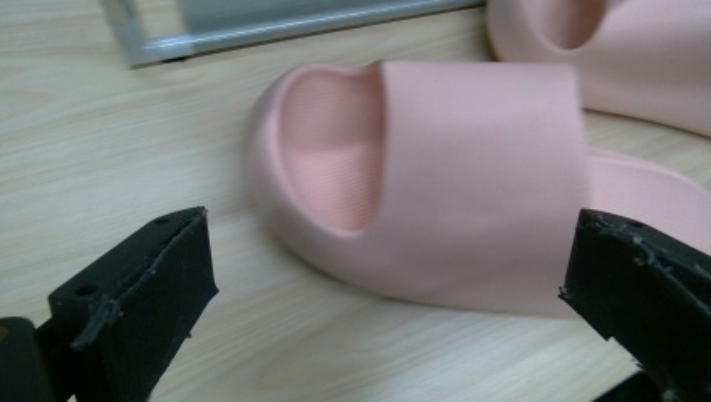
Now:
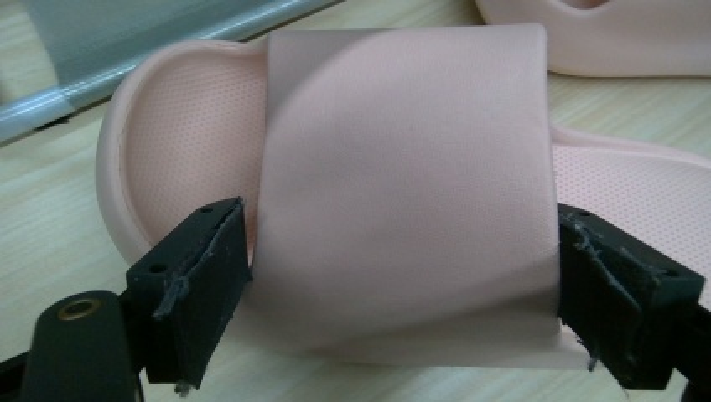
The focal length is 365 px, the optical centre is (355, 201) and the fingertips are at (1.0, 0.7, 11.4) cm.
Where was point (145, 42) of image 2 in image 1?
[251, 19]
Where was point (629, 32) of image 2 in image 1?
[598, 73]
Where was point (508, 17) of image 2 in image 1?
[516, 53]
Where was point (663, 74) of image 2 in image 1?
[624, 113]
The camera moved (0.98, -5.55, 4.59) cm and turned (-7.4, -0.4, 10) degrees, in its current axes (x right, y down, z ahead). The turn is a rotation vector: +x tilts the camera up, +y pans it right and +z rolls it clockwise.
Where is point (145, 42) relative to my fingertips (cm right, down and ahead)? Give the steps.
In image 1: (251, 19)
Lens distortion: small
With the camera's turn undone = (251, 19) rotated by (7.4, 0.4, -10) degrees = (210, -21)
Disparity in x = 210 - 145 = 65 px
Pixels from centre = 210 - 355 = -145 px
Depth = (focal length · move right - pixels from centre · move ahead) / disparity = (365 · 0.98 - (-145) · 4.59) / 65 = (357.7 - (-665.55)) / 65 = 1023.25 / 65 = 15.7 cm
Right of the camera ≈ -9.2 cm
Down from the camera ≈ -6.9 cm
From the fingertips = (right, down, depth) - fingertips = (-9.2, -6.9, 15.7) - (1.0, 0.7, 11.4) = (-10.2, -7.6, 4.3) cm
Would closing now pinch that exact spot? no
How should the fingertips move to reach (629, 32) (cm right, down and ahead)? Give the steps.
In image 1: (598, 73)
Lens distortion: small
With the camera's turn undone = (598, 73) rotated by (7.4, 0.4, -10) degrees = (586, -28)
Disparity in y = -28 - 32 = -60 px
Pixels from centre = -28 - 201 = -229 px
Depth = (focal length · move down - pixels from centre · move ahead) / disparity = (365 · (-5.55) - (-229) · 4.59) / (-60) = (-2025.75 - (-1051.11)) / (-60) = -974.64 / (-60) = 16.2 cm
Right of the camera ≈ 12.3 cm
Down from the camera ≈ -7.6 cm
From the fingertips = (right, down, depth) - fingertips = (12.3, -7.6, 16.2) - (1.0, 0.7, 11.4) = (11.3, -8.3, 4.8) cm
Would closing now pinch that exact spot? no
